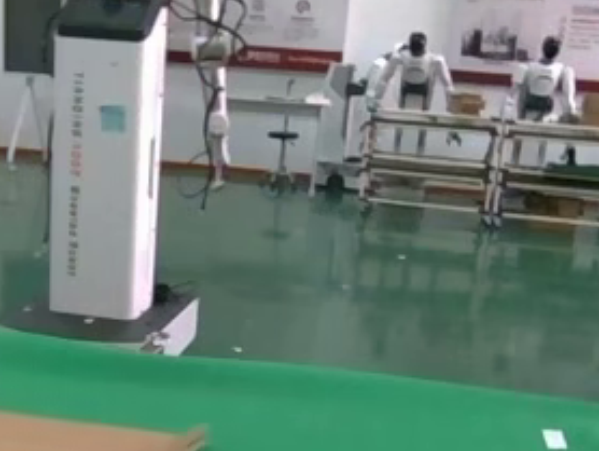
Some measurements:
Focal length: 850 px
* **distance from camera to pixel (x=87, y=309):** 8.6 feet
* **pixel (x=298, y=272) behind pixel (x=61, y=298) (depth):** 5.9 feet
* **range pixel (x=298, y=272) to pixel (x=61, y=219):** 6.6 feet
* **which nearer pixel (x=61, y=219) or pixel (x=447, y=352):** pixel (x=61, y=219)
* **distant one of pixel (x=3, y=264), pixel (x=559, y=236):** pixel (x=559, y=236)
